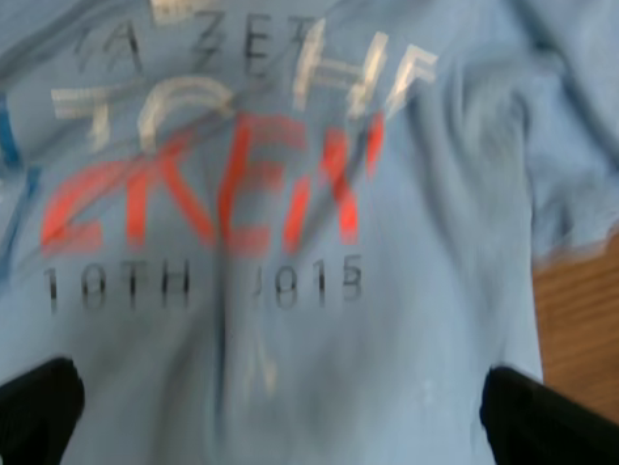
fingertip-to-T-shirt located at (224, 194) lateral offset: 0.025 metres left
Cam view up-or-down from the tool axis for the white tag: Up
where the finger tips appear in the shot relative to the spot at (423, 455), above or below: Above
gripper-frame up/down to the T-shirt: 0.005 metres up
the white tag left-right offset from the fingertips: 0.047 metres left
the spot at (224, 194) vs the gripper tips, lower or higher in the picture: Higher
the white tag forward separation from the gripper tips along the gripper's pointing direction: 0.128 metres
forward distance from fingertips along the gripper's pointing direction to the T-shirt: 0.102 metres
